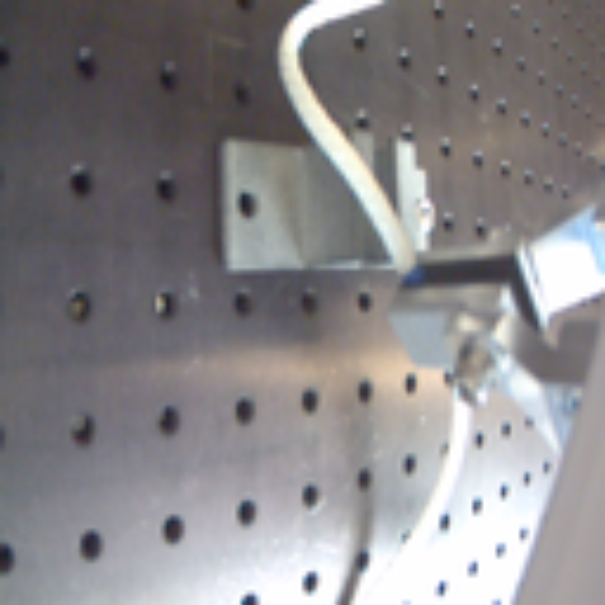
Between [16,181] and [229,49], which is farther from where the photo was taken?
[229,49]

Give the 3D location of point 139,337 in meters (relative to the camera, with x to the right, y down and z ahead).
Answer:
(-0.045, 0.006, 0.128)

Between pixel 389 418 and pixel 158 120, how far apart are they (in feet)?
0.370

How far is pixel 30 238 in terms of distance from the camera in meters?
0.111

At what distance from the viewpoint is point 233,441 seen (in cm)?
14.4

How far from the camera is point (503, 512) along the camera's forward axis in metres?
0.231

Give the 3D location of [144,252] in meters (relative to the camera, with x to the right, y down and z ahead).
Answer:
(-0.044, -0.011, 0.129)

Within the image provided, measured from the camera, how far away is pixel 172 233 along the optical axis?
133mm

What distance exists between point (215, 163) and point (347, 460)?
0.287 feet

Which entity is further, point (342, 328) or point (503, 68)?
point (503, 68)

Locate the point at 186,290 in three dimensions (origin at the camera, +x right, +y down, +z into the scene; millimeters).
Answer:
(-33, -3, 136)

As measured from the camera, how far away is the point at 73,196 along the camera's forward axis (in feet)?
0.384

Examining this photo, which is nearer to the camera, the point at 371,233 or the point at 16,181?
the point at 16,181

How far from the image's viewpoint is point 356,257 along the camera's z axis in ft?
0.446

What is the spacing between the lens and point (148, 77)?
0.128m

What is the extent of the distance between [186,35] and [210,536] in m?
0.111

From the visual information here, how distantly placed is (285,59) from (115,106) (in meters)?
0.052

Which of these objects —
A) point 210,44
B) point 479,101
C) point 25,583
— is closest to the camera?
point 25,583

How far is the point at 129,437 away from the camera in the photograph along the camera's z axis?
12.6cm

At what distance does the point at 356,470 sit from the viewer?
172 millimetres

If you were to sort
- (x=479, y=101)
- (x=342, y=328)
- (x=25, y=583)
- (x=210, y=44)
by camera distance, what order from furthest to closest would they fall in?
(x=479, y=101) > (x=342, y=328) > (x=210, y=44) > (x=25, y=583)
